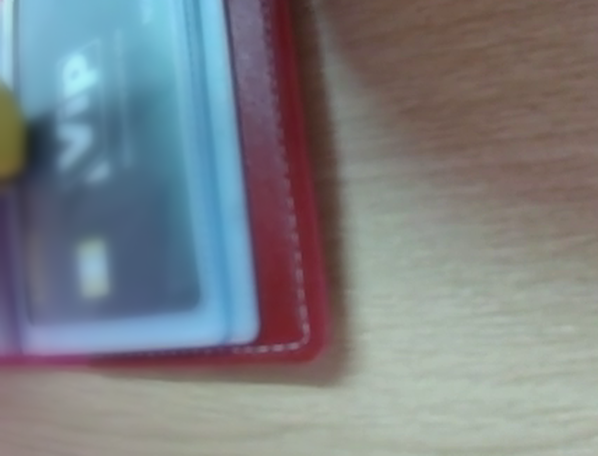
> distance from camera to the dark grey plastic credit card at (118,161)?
Roughly 11.1 centimetres.
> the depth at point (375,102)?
That's 9.8 centimetres.
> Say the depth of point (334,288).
About 10.1 centimetres from the camera.
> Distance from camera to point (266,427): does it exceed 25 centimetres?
Nope
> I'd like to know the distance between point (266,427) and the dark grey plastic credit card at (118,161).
It's about 5.8 centimetres.
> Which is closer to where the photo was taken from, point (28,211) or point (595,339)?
The nearer one is point (595,339).
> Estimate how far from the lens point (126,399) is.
Approximately 12.0 centimetres.
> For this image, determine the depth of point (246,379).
Close to 10.8 centimetres.
